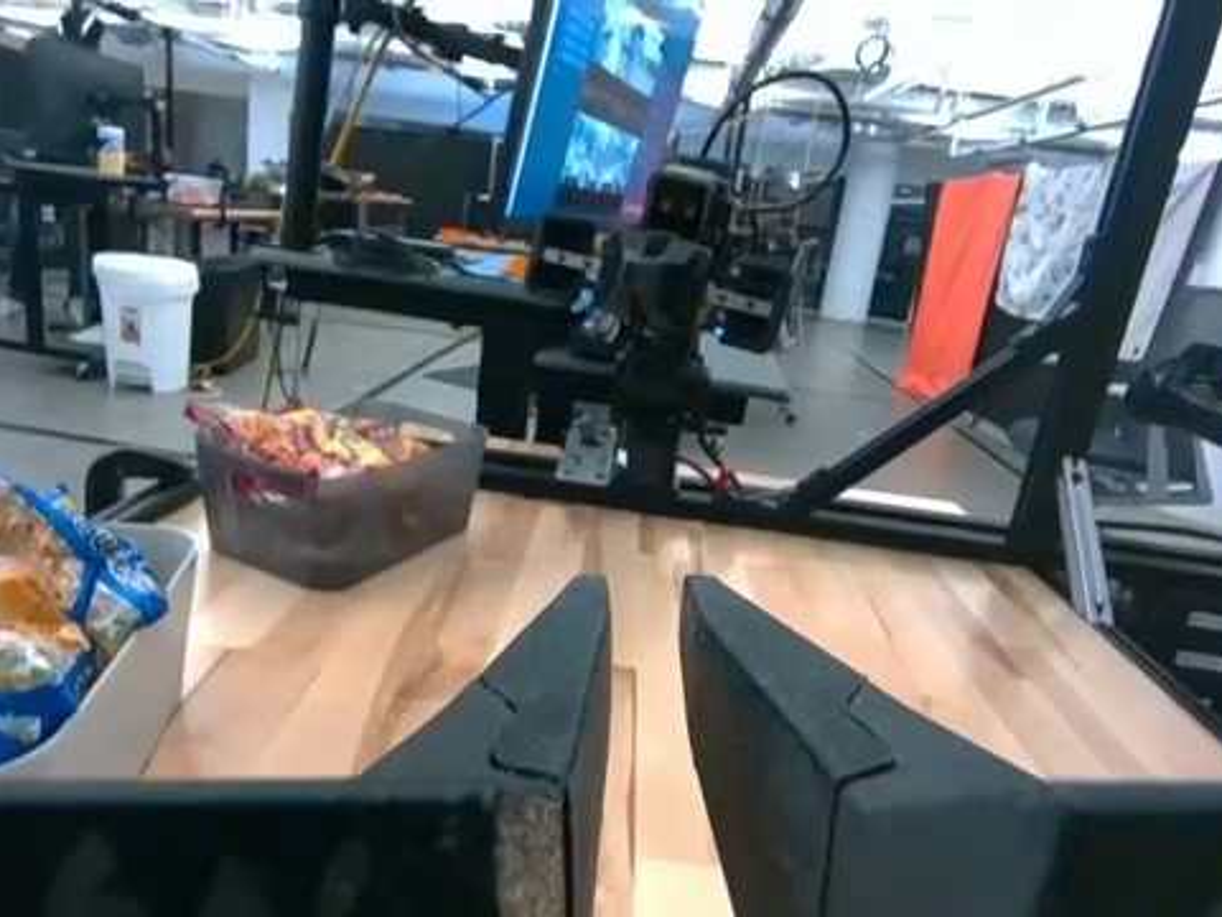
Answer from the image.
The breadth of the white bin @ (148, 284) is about 44.0 cm.
